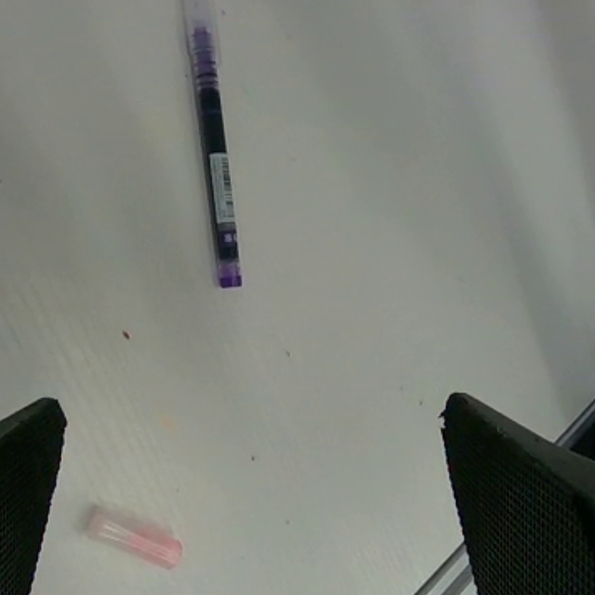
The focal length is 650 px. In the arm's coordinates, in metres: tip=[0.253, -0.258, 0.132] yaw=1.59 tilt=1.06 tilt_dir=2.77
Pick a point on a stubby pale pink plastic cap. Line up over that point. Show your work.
Stubby pale pink plastic cap: at (135, 537)
Spot straight below the gripper: (73, 394)
Gap right in the image ≈ 0.026 m
Gap up in the image ≈ -0.059 m
Image right, in the arm's axes = (cos(yaw), sin(yaw)) = (cos(1.59), sin(1.59)) = (-0.019, 1.000)
Image up, in the arm's axes = (-sin(yaw), cos(yaw)) = (-1.000, -0.019)
Move = gap right × image right + gap up × image up = 0.026 × (-0.019, 1.000) + (-0.059) × (-1.000, -0.019) = (0.059, 0.027) m
Target = tip + move = (0.253, -0.258) + (0.059, 0.027) = (0.312, -0.231) m
Distance to move = √(0.059² + 0.027²) = 0.065 m
Lined up to begin with (within 0.02 m)? 0.065 ≥ 0.02, so no
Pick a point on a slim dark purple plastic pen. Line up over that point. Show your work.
Slim dark purple plastic pen: at (216, 145)
Spot straight below the gripper: (73, 394)
Gap right in the image ≈ 0.057 m
Gap up in the image ≈ 0.106 m
Image right, in the arm's axes = (cos(yaw), sin(yaw)) = (cos(1.59), sin(1.59)) = (-0.019, 1.000)
Image up, in the arm's axes = (-sin(yaw), cos(yaw)) = (-1.000, -0.019)
Move = gap right × image right + gap up × image up = 0.057 × (-0.019, 1.000) + 0.106 × (-1.000, -0.019) = (-0.107, 0.055) m
Target = tip + move = (0.253, -0.258) + (-0.107, 0.055) = (0.146, -0.203) m
Distance to move = √((-0.107)² + 0.055²) = 0.120 m
Lined up to begin with (within 0.02 m)? 0.120 ≥ 0.02, so no
